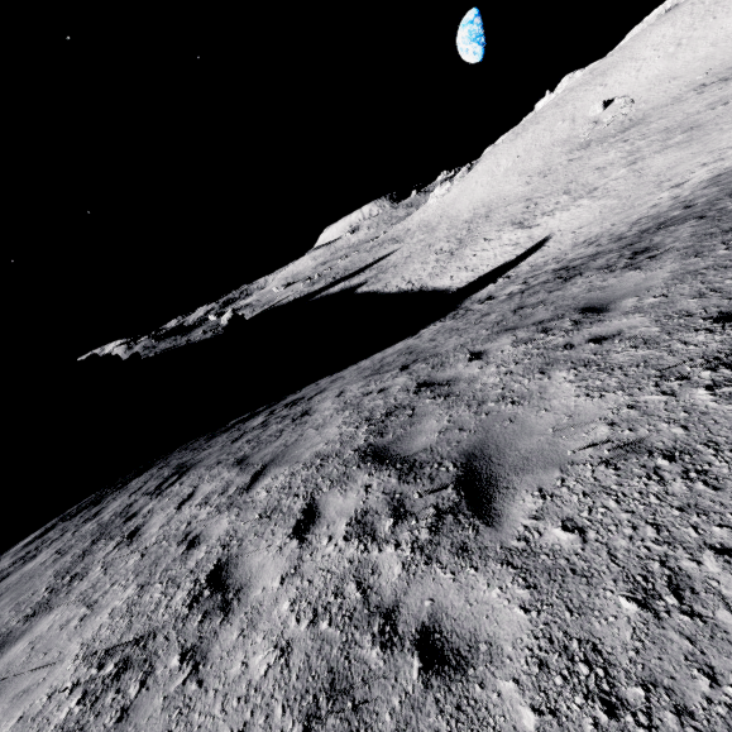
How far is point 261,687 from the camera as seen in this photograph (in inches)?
107

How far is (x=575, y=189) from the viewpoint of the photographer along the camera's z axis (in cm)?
3736

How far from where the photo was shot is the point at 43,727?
3.47 meters

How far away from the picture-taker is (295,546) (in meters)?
4.04

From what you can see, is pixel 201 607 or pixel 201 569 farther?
pixel 201 569

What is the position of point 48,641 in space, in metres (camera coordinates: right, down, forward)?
(-3.80, 3.31, 4.98)

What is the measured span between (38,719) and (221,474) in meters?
4.27

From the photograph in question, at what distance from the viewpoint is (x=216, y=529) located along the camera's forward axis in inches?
212

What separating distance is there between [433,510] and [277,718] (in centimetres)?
173

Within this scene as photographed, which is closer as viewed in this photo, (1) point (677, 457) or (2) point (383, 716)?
(2) point (383, 716)

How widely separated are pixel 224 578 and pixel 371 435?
2482 mm

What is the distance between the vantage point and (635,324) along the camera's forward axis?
188 inches

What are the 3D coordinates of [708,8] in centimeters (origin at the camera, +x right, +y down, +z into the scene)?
(4372, -4558, 5016)

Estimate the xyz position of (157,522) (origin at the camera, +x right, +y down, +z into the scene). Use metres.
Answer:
(-3.60, 2.71, 7.11)

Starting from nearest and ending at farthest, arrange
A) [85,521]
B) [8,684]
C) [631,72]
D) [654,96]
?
1. [8,684]
2. [85,521]
3. [654,96]
4. [631,72]

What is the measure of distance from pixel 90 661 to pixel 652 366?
241 inches

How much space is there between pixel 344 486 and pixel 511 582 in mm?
2468

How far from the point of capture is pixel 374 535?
11.6 ft

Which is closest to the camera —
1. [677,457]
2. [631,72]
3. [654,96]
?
[677,457]

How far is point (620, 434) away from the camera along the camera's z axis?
10.2 feet

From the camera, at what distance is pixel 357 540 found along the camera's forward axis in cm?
361

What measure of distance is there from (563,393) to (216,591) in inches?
158

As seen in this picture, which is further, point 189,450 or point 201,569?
point 189,450
